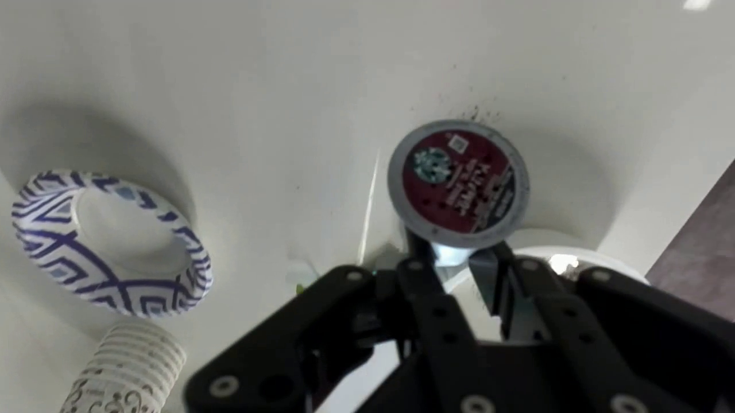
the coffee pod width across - 4.6 cm.
